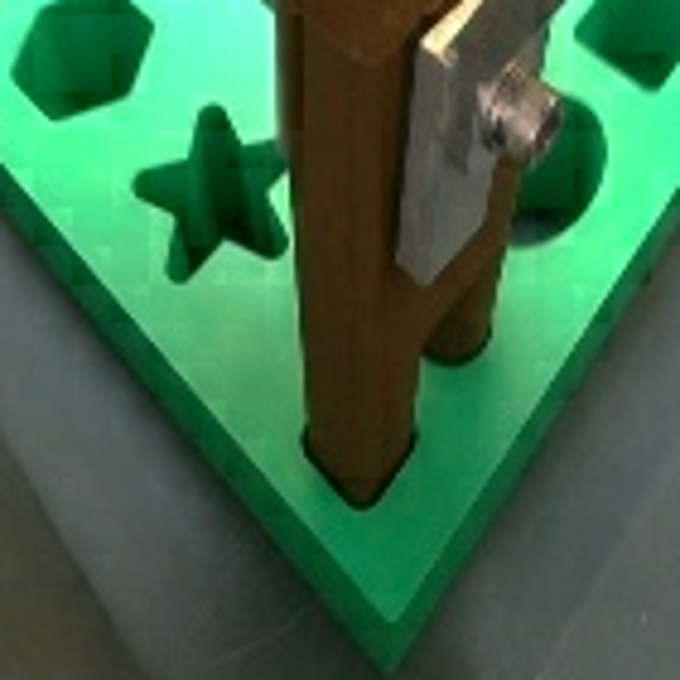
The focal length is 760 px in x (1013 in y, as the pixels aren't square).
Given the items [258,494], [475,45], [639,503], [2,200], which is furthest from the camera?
[2,200]

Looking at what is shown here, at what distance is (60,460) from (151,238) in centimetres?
7.3

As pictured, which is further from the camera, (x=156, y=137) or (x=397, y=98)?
(x=156, y=137)

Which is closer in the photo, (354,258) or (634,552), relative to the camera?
(354,258)

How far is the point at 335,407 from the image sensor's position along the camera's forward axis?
17.9 centimetres

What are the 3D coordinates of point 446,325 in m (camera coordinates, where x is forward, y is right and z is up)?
(0.212, 0.030, 0.003)

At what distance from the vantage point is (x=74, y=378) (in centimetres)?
28.1

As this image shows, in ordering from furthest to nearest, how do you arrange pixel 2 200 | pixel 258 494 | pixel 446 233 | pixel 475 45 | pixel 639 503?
pixel 2 200 > pixel 639 503 > pixel 258 494 > pixel 446 233 > pixel 475 45

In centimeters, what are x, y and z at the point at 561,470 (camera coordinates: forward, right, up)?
(26.2, 7.6, -3.4)

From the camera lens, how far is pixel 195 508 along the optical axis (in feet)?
0.85

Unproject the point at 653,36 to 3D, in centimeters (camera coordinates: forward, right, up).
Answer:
(30.9, 12.8, 9.3)

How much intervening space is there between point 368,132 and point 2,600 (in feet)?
0.54

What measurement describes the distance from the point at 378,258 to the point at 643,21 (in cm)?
21.8

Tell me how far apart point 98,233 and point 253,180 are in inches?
2.24

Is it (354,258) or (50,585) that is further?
(50,585)

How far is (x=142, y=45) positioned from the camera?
299 mm

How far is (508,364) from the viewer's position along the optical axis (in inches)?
8.78

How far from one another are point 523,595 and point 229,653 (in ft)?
0.31

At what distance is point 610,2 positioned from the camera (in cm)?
29.2

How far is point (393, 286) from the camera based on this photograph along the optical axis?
155 mm

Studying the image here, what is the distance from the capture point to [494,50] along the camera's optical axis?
4.53 inches

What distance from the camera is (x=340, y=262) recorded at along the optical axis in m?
0.15

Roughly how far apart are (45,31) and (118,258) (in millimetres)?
98
